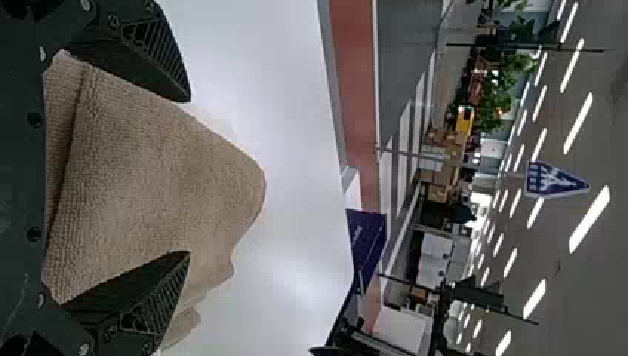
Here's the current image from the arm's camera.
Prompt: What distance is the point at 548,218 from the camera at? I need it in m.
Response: Its depth is about 5.774 meters.

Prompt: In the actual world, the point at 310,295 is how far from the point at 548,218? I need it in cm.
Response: I get 671.8 centimeters.

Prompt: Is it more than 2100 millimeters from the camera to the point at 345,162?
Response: Yep

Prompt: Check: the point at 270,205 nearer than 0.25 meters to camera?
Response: Nope

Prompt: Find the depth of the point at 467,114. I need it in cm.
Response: The camera is 810.8 centimeters from the point at 467,114.

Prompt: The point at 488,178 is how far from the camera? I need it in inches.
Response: Close to 328.8 inches.

